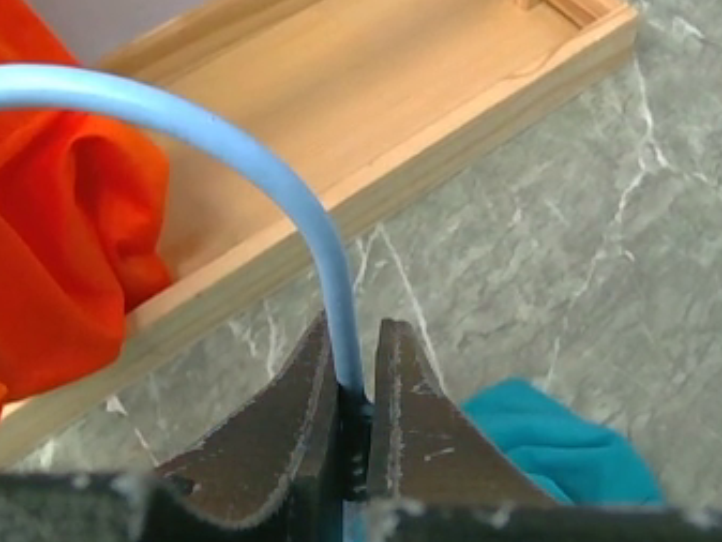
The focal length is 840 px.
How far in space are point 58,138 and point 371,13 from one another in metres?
0.344

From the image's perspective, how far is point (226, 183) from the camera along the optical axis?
25.37 inches

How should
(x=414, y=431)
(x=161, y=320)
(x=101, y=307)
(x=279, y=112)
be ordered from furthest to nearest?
(x=279, y=112)
(x=161, y=320)
(x=101, y=307)
(x=414, y=431)

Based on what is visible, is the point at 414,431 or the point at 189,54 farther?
the point at 189,54

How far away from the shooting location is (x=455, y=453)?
0.285 feet

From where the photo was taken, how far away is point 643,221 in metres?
0.596

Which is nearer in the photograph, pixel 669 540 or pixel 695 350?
pixel 669 540

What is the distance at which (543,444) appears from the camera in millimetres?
490

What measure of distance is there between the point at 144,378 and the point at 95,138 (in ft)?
0.599

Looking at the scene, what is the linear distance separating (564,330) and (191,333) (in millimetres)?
251

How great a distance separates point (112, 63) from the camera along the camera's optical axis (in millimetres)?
672

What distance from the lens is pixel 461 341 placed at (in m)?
0.564

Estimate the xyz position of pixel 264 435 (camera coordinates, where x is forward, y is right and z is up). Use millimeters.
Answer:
(92, -10, -18)

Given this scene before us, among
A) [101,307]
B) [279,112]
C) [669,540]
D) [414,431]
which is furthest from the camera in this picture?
[279,112]

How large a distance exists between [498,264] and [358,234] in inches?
4.05

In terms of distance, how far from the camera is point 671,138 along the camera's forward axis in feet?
2.067

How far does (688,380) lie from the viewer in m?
0.534

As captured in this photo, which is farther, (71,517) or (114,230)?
(114,230)

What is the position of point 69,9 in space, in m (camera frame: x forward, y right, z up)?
(0.708, -0.245, 0.220)

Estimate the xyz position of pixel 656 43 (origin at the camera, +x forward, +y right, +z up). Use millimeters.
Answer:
(679, 247, 190)

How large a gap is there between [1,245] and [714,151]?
49.5cm

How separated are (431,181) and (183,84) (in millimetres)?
233

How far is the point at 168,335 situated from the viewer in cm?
56.1
